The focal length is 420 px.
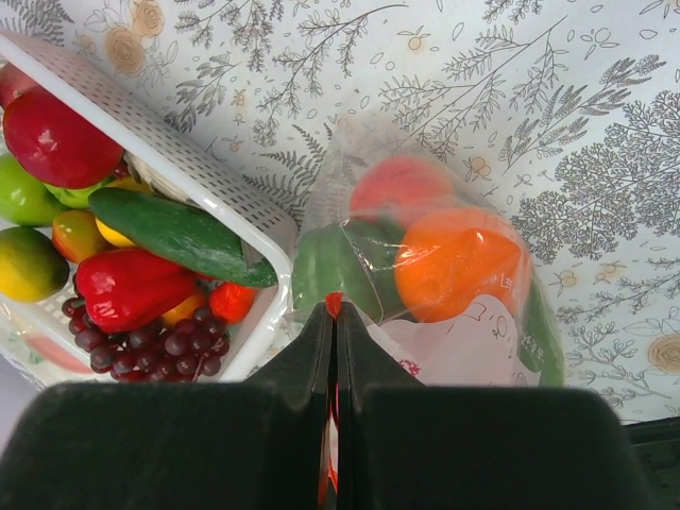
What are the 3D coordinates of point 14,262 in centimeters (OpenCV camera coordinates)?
(-29.3, 0.3, 37.0)

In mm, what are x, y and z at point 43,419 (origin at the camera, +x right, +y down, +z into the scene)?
(-23, 12, 32)

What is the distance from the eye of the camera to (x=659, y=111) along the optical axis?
0.264m

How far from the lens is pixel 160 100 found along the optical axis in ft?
1.236

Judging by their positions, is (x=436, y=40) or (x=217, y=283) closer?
(x=436, y=40)

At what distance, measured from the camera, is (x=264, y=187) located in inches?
15.11

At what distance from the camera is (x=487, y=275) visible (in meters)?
0.191

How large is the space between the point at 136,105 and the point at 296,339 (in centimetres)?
34.4

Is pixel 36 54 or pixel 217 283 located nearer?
pixel 36 54

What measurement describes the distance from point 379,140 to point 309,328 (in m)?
0.245

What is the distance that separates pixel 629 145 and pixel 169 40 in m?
0.362

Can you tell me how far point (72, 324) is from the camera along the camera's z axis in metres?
0.393

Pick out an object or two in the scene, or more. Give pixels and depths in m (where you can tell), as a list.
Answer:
- cucumber (175,234): 0.301 m
- red pepper (128,287): 0.345 m
- orange fruit (462,260): 0.192 m
- green pepper (335,266)

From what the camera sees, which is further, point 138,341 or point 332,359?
point 138,341

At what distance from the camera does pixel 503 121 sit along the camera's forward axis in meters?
0.295

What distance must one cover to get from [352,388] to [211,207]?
23.0 cm

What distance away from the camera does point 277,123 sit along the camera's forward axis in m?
0.351

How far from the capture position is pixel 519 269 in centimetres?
19.6
